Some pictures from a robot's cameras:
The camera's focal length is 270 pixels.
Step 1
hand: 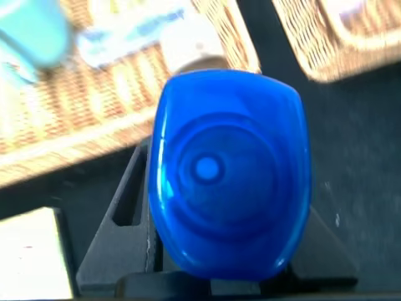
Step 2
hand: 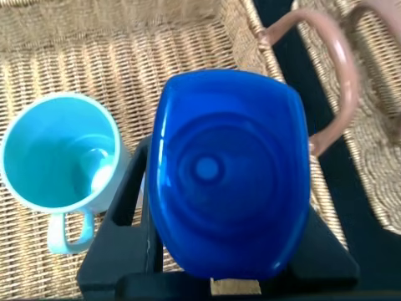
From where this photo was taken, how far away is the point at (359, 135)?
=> Its depth is about 29.1 centimeters.
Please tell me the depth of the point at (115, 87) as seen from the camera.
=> 29.0 centimeters, roughly.
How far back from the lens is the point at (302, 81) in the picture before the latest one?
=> It's 31.2 centimeters away.
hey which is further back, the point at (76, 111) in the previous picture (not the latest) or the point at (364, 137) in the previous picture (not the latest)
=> It's the point at (364, 137) in the previous picture (not the latest).
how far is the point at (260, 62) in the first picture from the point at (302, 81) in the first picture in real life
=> 5.1 centimeters or so.
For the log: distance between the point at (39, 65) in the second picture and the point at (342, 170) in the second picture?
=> Best guess: 35.1 centimeters.
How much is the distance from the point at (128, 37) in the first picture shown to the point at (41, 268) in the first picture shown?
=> Roughly 23.1 centimeters.
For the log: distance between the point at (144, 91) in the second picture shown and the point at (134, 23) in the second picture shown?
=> Around 8.3 centimeters, point to point.
